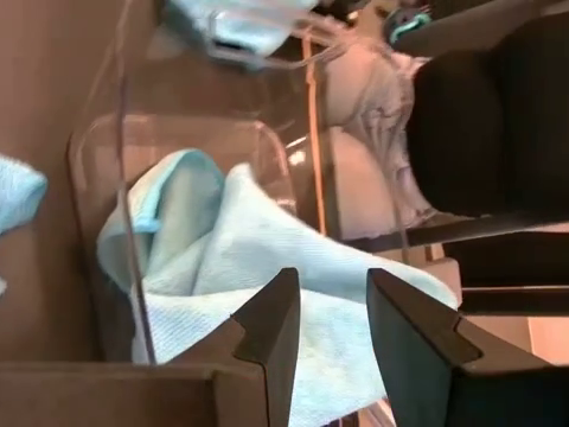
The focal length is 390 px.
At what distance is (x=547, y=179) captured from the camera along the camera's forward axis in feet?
1.730

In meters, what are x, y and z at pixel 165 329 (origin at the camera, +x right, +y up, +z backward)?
(-0.049, -0.048, -0.161)

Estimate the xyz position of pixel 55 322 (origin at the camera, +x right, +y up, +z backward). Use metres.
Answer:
(-0.107, -0.051, -0.183)

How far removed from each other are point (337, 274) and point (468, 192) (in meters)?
0.552

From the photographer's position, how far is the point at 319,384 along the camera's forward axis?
0.591 ft

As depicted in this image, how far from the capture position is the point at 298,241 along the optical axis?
0.636ft

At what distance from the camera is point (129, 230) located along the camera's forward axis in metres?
0.168

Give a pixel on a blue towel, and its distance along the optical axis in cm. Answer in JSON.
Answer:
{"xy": [215, 254], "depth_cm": 18.7}

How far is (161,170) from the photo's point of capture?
0.184m

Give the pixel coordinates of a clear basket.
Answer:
[108,191]

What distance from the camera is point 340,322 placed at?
181 mm

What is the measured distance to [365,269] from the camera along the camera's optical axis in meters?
0.199

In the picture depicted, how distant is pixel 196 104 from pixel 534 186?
0.518 metres

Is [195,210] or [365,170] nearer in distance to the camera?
[195,210]

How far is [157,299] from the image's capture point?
0.162m

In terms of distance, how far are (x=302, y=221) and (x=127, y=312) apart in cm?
14.6

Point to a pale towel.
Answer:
(238,16)

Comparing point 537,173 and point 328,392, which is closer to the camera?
point 328,392

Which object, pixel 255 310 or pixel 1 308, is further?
pixel 1 308

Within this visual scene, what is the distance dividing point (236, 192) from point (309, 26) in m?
0.200
